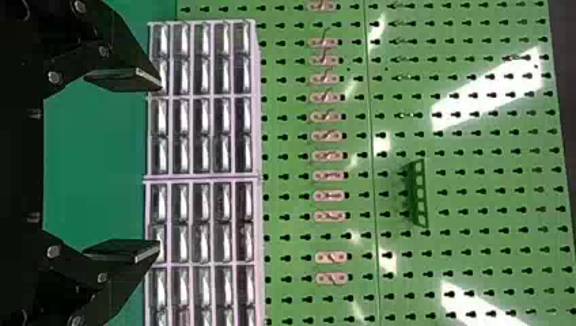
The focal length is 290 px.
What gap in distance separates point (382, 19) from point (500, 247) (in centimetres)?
65.3

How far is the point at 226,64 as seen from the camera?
23.44 inches

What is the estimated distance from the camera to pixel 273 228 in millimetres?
718

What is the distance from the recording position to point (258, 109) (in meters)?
0.667

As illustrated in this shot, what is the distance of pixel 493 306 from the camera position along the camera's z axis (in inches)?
27.66

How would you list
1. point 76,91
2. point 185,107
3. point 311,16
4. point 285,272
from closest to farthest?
point 76,91 → point 185,107 → point 285,272 → point 311,16

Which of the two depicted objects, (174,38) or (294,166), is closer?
(174,38)

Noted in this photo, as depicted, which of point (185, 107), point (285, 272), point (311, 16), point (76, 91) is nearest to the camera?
point (76, 91)

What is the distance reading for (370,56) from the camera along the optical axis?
76.0cm

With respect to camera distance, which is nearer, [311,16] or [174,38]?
[174,38]

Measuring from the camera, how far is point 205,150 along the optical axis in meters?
0.581

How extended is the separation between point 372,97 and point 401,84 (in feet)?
0.269

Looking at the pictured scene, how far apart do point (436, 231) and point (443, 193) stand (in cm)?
9.7

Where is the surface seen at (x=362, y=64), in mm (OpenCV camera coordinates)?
(188, -262, 757)

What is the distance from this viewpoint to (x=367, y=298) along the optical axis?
0.716 meters

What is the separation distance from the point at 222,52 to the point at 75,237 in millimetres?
416

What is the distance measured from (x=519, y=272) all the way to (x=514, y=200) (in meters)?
0.176

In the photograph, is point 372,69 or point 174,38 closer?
point 174,38

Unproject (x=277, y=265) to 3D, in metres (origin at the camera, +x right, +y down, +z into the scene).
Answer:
(-0.028, 0.242, 0.709)

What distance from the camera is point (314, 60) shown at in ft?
2.487

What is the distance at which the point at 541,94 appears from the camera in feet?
2.473

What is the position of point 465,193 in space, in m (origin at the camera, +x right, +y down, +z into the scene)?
(0.447, 0.071, 0.740)

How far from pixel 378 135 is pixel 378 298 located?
0.400 m
